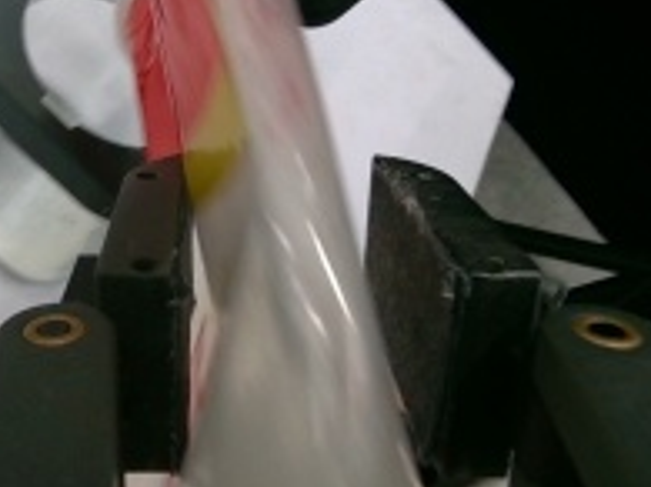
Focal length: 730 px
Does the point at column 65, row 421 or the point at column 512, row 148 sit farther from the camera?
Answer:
The point at column 512, row 148
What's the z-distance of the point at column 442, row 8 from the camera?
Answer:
17.9 inches
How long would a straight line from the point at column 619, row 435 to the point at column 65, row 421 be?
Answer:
1.8 inches
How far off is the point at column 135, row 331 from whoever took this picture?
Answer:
3.0 inches
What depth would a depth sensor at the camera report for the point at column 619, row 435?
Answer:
2.6 inches
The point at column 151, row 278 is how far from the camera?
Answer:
3.0 inches
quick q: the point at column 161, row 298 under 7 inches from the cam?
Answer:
Yes
